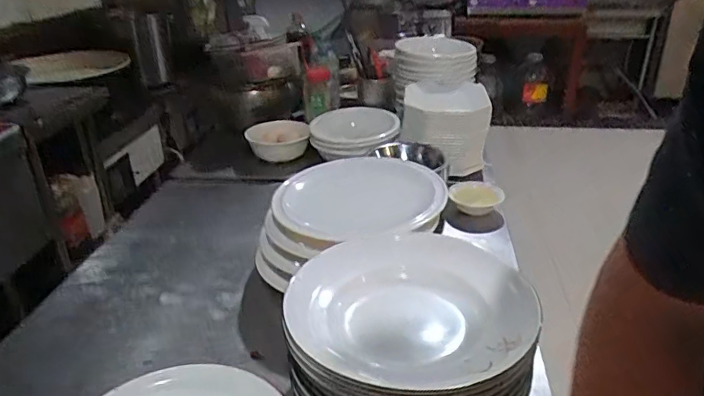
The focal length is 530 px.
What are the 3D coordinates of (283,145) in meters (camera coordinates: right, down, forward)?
(-0.178, -0.138, 1.386)

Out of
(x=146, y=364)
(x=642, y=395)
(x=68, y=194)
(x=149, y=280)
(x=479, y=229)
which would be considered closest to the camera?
(x=642, y=395)

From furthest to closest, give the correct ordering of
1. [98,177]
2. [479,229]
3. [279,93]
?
1. [98,177]
2. [279,93]
3. [479,229]

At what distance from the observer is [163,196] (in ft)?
4.081

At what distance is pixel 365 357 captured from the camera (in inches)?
23.41

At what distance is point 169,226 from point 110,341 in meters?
0.377

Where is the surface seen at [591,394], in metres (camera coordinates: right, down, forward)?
(0.172, 0.141, 0.380)

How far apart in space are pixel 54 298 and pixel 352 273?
54.9cm

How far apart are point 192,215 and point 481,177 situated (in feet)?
2.194

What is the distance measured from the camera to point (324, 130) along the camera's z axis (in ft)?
4.529

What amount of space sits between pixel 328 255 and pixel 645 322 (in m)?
0.438

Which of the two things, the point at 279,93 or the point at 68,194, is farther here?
the point at 68,194

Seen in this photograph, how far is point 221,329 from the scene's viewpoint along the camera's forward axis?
0.826 m

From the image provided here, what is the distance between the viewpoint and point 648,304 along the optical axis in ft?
1.242

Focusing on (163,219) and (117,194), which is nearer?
(163,219)

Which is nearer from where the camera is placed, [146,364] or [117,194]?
[146,364]

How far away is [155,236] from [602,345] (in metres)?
0.933

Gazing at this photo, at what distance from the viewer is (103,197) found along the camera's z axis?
8.254ft

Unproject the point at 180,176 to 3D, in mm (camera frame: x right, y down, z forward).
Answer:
(-451, -56, 1408)

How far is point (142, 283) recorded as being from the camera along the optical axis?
3.094 ft

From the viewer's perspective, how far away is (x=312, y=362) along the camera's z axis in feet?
1.872

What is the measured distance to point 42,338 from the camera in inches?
31.23

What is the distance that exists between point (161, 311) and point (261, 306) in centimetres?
22.9
